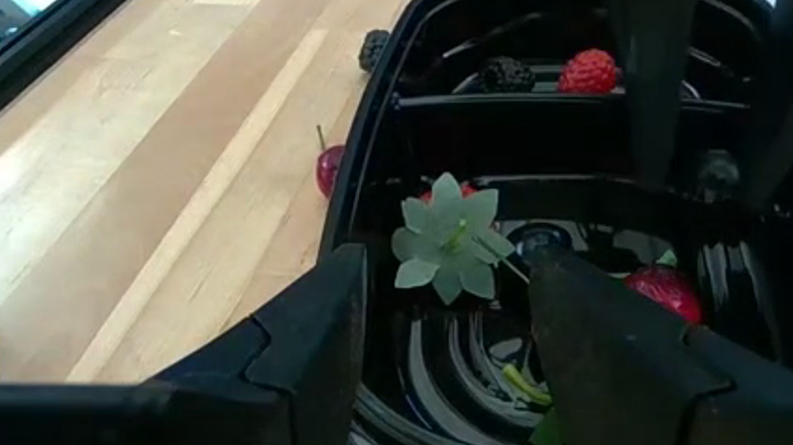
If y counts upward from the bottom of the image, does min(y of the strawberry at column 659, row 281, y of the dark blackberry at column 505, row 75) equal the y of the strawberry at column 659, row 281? yes
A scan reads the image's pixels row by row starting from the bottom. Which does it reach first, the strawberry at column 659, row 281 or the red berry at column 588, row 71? the strawberry
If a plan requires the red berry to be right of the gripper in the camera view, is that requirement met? yes
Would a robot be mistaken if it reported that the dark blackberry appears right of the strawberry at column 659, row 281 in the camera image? yes
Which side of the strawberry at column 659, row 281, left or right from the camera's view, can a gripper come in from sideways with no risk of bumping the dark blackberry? right
